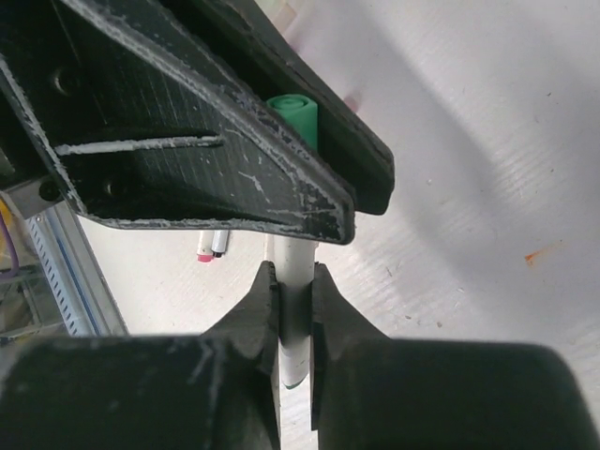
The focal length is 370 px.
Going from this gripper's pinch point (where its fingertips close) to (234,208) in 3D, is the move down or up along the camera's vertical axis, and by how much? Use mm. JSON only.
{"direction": "up", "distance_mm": 22}

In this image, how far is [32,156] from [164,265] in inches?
8.93

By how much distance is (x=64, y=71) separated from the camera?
0.302 ft

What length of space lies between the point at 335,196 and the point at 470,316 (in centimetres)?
14.5

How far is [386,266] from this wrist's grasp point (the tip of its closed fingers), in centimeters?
7.7

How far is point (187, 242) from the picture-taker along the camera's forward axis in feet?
0.987

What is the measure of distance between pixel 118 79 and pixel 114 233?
309 millimetres

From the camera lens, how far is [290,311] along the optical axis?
0.120 meters

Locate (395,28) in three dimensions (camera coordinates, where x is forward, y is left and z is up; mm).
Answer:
(194, -50, 107)

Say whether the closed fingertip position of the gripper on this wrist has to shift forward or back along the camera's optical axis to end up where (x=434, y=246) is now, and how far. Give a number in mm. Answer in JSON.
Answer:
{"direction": "forward", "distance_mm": 43}

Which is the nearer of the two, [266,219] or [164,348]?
[164,348]

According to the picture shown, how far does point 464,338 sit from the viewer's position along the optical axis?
0.188 metres

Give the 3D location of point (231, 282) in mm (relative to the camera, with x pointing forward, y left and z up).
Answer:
(277, 53, -42)

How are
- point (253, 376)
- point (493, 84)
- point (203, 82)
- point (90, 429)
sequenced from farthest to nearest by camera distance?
point (493, 84) > point (203, 82) > point (253, 376) > point (90, 429)

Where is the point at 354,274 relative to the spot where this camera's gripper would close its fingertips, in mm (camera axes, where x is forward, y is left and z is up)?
(70, -34, -10)

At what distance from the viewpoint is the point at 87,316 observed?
0.407m

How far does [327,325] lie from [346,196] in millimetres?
30

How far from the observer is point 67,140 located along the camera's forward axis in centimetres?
9.6

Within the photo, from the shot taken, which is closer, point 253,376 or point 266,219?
point 253,376

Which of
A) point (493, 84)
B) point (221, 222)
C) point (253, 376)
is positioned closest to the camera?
point (253, 376)

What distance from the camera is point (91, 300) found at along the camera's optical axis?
407 mm

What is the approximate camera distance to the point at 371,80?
0.668 feet

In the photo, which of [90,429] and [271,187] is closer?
[90,429]

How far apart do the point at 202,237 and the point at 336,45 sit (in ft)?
0.528

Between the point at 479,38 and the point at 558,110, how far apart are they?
5.0cm

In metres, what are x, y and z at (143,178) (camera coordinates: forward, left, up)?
(0.106, 0.046, 0.014)

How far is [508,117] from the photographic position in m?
0.169
